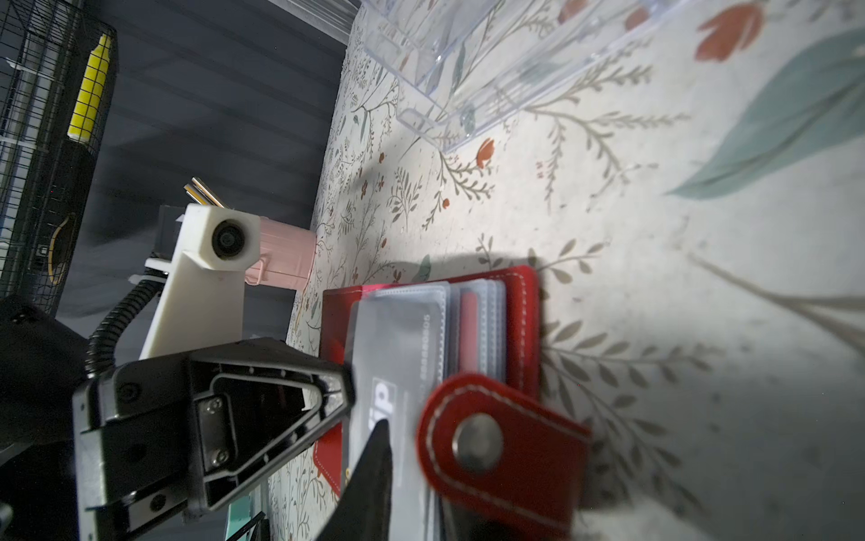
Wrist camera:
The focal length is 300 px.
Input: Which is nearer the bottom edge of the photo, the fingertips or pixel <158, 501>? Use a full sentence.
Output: Pixel <158, 501> is closer to the bottom edge than the fingertips.
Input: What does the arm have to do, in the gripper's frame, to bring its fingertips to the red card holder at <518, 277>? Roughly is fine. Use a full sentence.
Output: The gripper should go 3 centimetres to the right, 5 centimetres up and 1 centimetre forward.
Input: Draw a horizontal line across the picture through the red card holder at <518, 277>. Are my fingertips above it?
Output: No.
